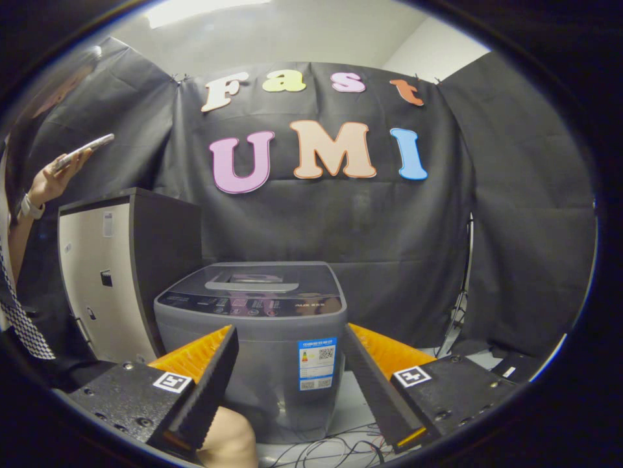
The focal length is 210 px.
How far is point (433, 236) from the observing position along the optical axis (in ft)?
2.687

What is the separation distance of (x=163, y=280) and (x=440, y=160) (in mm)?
1160

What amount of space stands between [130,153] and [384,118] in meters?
1.172

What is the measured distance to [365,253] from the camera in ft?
2.665

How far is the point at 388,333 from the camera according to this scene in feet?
2.709

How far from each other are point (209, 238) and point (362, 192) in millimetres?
667

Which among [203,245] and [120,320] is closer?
[120,320]

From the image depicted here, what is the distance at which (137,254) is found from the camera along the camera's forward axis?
0.304 metres

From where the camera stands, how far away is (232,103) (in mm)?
785

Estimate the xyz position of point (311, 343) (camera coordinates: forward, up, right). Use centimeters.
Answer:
(26.4, -17.6, 0.3)

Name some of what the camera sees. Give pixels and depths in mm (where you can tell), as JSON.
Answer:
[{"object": "grey washing machine", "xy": [254, 345], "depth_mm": 253}, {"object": "pale cabinet", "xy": [111, 279], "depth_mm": 284}, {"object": "phone", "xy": [90, 145]}]

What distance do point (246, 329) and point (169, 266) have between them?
0.984ft

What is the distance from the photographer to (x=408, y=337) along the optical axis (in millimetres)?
835

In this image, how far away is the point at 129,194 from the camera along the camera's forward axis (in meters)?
0.291

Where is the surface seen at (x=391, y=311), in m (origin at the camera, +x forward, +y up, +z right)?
(0.821, -0.378, 0.354)

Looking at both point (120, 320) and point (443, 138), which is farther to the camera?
point (443, 138)

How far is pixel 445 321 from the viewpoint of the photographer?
2.758ft
